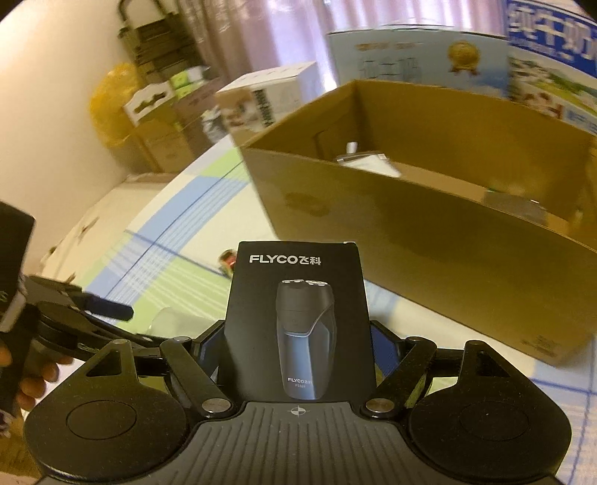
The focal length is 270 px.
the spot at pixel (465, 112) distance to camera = 25.2 cm
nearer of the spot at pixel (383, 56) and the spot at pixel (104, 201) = The spot at pixel (383, 56)
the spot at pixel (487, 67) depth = 25.0 cm
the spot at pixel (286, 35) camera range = 111.7 cm
